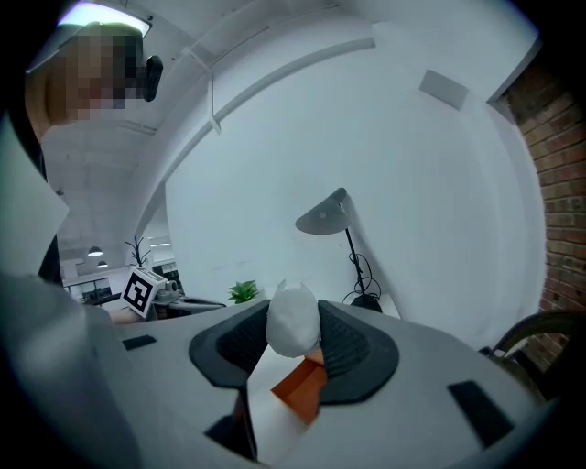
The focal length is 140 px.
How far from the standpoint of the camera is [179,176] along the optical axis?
3.578 ft

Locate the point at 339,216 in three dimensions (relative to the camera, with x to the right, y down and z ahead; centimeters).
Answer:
(11.2, -4.2, 33.5)

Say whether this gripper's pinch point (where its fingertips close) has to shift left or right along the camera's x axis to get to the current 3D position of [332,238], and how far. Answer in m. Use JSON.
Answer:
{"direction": "right", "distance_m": 0.176}

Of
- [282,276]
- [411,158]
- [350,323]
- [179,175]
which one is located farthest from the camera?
[179,175]

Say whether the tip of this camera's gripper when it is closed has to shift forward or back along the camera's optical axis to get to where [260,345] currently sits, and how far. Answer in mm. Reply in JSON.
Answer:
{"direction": "back", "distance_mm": 24}

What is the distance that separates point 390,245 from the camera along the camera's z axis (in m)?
0.504

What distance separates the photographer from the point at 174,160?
1030 millimetres

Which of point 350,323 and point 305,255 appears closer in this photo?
point 350,323

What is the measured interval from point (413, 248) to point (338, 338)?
2.002 feet

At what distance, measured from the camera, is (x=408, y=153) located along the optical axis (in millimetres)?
439

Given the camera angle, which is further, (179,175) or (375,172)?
(179,175)

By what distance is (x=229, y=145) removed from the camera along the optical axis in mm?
797

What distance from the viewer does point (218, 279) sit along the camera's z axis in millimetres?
915

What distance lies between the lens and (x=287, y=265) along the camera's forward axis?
68.9 centimetres

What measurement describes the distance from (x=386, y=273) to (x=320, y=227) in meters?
0.384

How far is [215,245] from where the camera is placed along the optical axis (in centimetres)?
89.3

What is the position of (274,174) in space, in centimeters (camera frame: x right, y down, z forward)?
(-10.5, -30.6, 68.1)

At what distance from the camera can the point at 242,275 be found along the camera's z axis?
0.813 metres

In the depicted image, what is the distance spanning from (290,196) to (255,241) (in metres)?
0.316

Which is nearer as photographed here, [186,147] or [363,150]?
[363,150]

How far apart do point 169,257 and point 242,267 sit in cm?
473.8

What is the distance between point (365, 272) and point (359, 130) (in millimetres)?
634

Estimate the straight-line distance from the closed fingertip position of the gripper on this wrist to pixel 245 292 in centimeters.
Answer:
67.9

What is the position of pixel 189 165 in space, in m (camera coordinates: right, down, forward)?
(-0.939, -0.615, 0.999)

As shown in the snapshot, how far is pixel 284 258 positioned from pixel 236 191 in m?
0.492

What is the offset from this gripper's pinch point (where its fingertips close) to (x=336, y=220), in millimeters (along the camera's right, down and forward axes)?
(117, -88, 247)

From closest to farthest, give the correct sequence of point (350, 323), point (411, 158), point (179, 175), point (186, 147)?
point (350, 323), point (411, 158), point (186, 147), point (179, 175)
